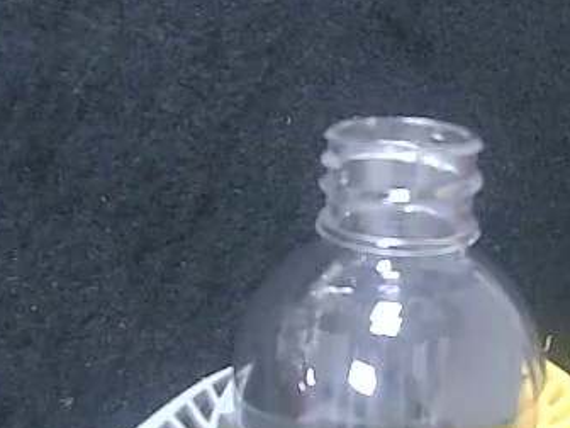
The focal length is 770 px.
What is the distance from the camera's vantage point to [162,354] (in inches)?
6.77

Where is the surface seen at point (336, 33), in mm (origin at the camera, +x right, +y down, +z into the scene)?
(14, -49, 216)

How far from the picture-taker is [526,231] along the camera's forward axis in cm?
19.3

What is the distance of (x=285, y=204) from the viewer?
19.1cm

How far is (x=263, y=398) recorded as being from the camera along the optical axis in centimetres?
10.6

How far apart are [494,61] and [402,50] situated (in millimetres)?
26

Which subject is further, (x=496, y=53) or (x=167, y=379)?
(x=496, y=53)

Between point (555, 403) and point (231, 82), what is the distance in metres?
0.124

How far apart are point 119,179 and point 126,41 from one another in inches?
1.56

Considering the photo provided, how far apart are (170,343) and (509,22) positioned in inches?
5.26

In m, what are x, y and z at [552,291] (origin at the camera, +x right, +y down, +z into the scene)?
(0.066, 0.019, 0.186)

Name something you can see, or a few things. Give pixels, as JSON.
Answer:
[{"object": "clear bottle", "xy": [401, 221]}]

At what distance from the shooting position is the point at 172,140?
19.6 centimetres

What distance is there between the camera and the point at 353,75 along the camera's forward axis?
0.690ft

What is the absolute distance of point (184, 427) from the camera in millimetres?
111

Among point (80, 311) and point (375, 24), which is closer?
point (80, 311)

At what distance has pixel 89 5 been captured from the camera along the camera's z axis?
8.33 inches
